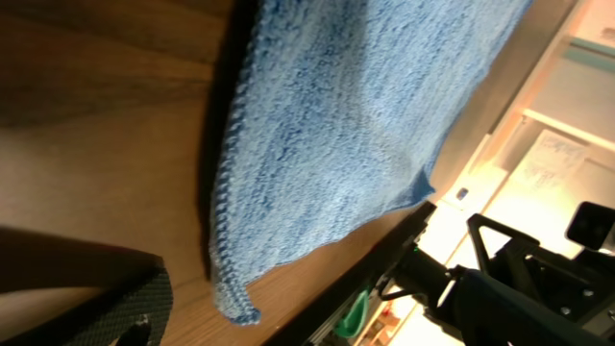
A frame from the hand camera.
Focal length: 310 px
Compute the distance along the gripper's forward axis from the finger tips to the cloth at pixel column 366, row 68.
5.9 cm from the fingertips.

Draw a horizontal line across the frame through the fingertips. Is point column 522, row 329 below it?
Yes.

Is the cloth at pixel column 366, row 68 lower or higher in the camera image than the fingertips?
In the camera image, the cloth at pixel column 366, row 68 appears higher than the fingertips.

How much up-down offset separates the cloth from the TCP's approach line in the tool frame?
That's 5.5 cm up, gripper frame.

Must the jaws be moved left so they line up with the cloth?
no

